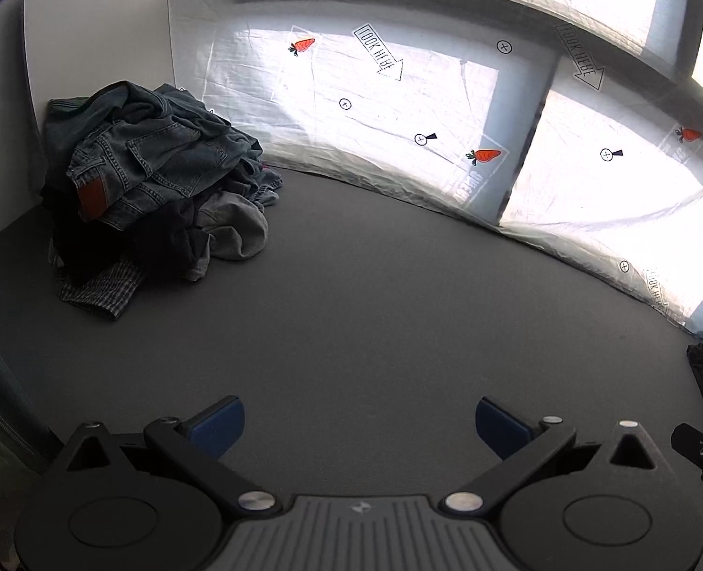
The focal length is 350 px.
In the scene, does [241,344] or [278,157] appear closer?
[241,344]

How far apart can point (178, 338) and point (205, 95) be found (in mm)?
724

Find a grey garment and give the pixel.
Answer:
[238,230]

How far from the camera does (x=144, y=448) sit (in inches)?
3.03

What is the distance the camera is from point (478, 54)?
55.6cm

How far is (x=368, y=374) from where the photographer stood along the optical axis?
38.3 centimetres

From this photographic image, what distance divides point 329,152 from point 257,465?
0.74 m

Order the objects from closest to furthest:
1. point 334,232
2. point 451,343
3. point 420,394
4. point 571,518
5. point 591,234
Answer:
point 571,518 < point 420,394 < point 451,343 < point 334,232 < point 591,234

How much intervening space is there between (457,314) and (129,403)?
41.9cm

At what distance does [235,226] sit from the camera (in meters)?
0.53

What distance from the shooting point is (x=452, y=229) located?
2.121ft

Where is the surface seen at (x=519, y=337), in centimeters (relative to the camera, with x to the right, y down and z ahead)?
(23.8, 7.0, 45.3)

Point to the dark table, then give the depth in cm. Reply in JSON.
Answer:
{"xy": [384, 303], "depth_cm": 46.4}

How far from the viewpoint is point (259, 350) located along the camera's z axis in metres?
0.38

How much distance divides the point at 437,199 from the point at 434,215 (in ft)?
0.20

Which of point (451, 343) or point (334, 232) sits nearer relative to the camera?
point (451, 343)

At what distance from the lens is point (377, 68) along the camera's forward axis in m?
0.66

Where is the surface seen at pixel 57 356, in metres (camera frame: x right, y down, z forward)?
(-0.364, 0.078, 0.315)

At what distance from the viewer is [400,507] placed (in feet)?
0.18
